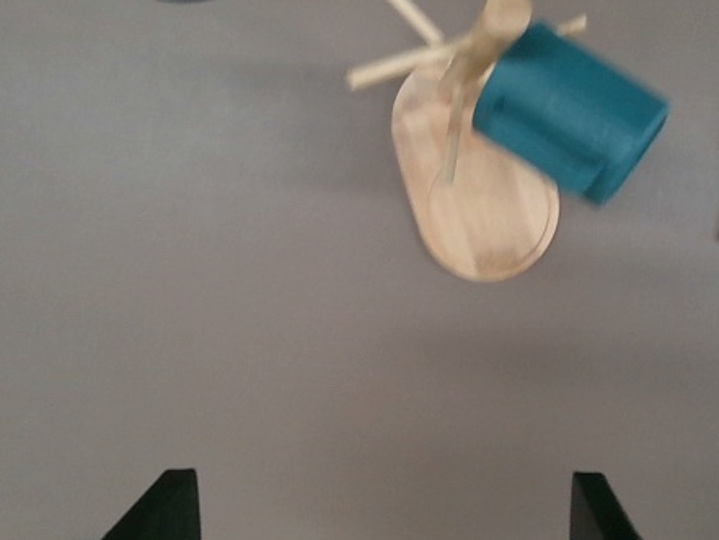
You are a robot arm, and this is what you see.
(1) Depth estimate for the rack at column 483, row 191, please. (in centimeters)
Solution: 60.3 cm
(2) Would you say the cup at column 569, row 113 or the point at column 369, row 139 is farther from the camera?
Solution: the point at column 369, row 139
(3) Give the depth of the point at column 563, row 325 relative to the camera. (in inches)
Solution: 24.7 in
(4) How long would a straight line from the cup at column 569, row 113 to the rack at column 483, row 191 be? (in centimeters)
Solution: 25.1 cm
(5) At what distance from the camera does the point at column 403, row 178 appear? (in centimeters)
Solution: 61.2 cm
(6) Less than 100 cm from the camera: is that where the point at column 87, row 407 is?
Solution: yes
